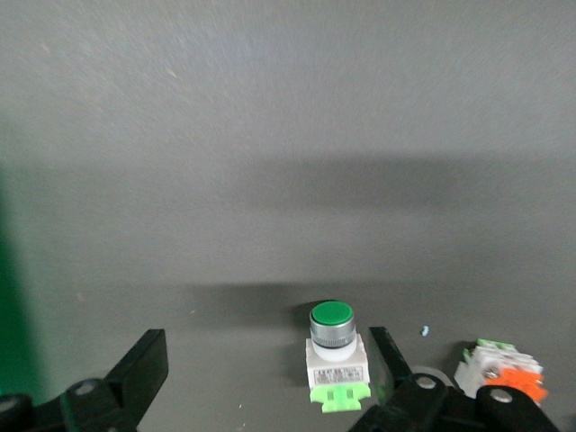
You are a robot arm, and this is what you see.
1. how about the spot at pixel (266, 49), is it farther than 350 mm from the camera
No
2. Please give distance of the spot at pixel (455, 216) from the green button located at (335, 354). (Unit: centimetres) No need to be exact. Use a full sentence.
The distance from the spot at pixel (455, 216) to the green button located at (335, 354) is 11 cm.
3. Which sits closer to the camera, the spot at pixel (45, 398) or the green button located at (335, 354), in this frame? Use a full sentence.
Between the green button located at (335, 354) and the spot at pixel (45, 398), the nearer to the camera turns out to be the green button located at (335, 354).
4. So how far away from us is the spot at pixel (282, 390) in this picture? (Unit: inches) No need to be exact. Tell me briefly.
The depth of the spot at pixel (282, 390) is 10 in.
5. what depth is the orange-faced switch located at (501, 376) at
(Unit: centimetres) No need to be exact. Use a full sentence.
The orange-faced switch located at (501, 376) lies at roughly 21 cm from the camera.
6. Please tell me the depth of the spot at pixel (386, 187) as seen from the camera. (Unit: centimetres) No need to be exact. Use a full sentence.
The spot at pixel (386, 187) appears at a camera distance of 20 cm.
